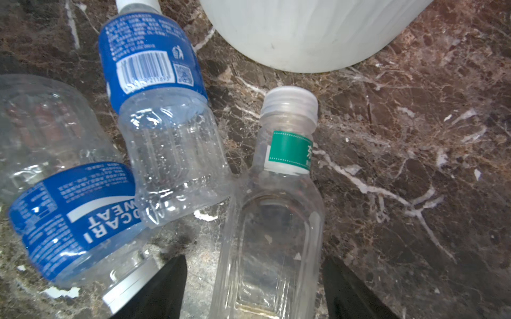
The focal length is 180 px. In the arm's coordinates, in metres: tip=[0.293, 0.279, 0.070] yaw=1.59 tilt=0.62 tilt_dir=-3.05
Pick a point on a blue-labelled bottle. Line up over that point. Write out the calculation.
Blue-labelled bottle: pixel (155, 84)
Spot straight below the gripper: (255, 239)
Error right in the picture ~ -0.054 m
Error up in the picture ~ 0.094 m
Picture right, in the arm's axes = (cos(yaw), sin(yaw)) = (cos(1.59), sin(1.59)) = (-0.019, 1.000)
Picture up, in the arm's axes = (-sin(yaw), cos(yaw)) = (-1.000, -0.019)
Move = error right * picture right + error up * picture up = -0.054 * (-0.019, 1.000) + 0.094 * (-1.000, -0.019) = (-0.093, -0.056) m
Goal = tip + move = (0.293, 0.279) + (-0.093, -0.056) = (0.200, 0.223) m
Length of the move = sqrt((-0.093)**2 + (-0.056)**2) = 0.109 m
Lined up before the move (within 0.02 m)? 0.109 >= 0.02, so no
